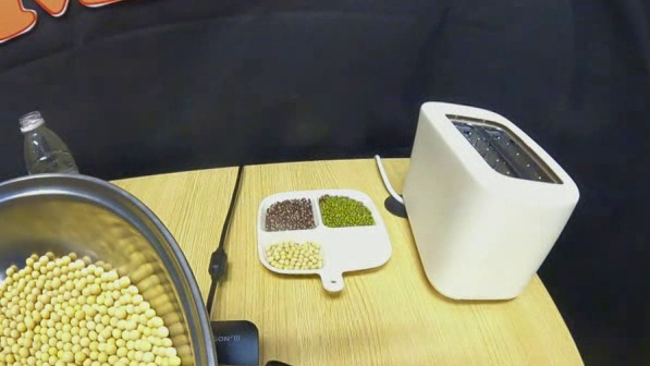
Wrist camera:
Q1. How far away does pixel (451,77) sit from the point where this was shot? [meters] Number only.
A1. 0.60

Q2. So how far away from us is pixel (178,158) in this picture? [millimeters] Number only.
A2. 636

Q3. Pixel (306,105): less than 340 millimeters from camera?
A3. No

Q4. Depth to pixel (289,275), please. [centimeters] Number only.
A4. 36

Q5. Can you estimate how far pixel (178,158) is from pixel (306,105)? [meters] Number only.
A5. 0.27

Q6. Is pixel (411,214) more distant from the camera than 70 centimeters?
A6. No

